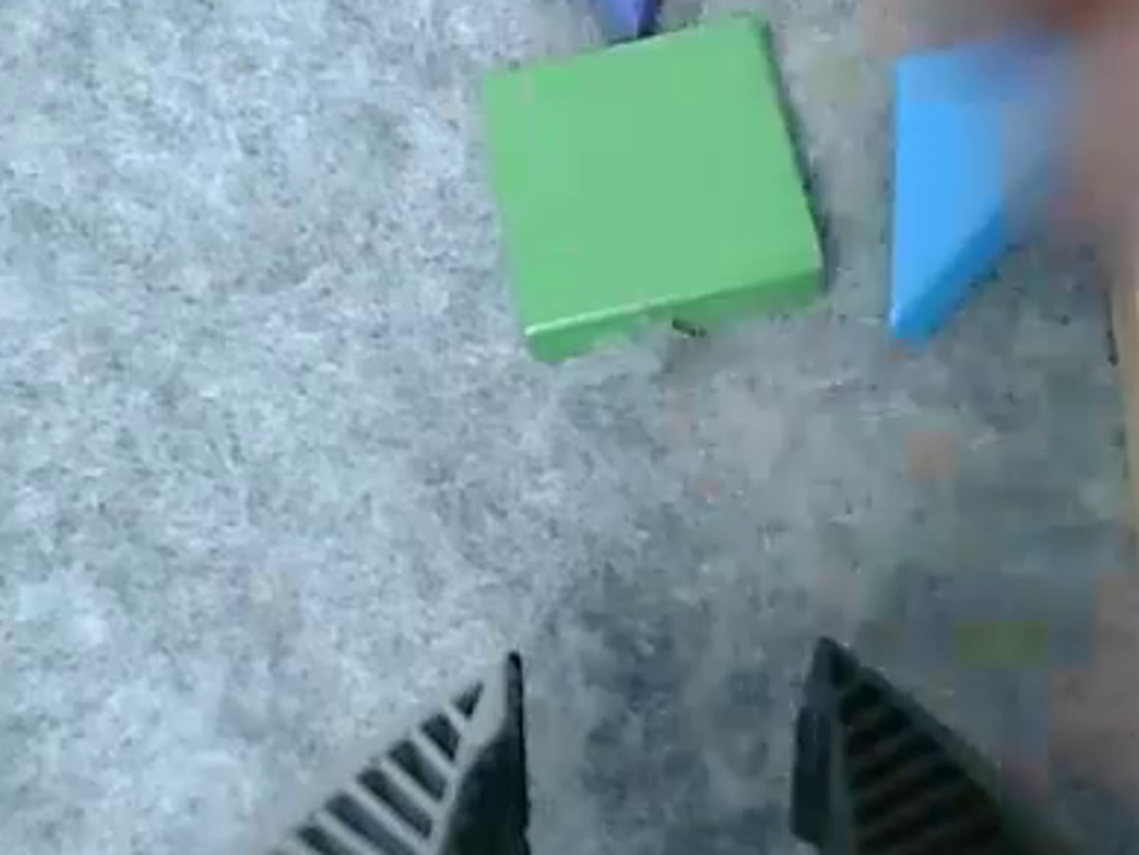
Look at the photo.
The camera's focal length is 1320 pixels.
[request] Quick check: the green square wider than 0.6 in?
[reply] yes
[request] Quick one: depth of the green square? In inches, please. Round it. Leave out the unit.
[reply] 6
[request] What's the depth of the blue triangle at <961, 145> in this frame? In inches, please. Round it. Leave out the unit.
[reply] 6
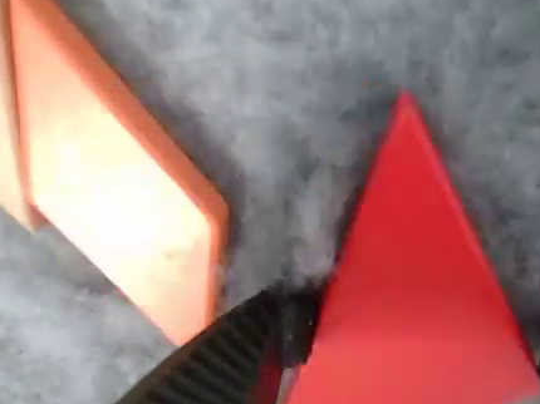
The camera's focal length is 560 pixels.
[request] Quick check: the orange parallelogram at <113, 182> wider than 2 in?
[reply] no
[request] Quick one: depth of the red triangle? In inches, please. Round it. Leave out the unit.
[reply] 4
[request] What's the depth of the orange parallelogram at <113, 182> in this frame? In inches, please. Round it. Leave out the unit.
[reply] 4
